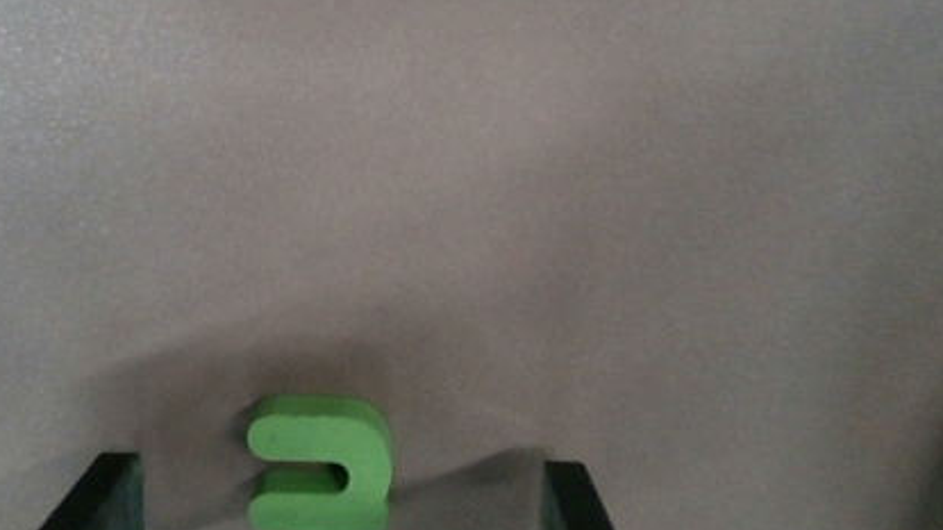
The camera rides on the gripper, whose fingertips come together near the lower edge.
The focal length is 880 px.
| fingertips → the green letter at (323,465) | 1.6 cm. |
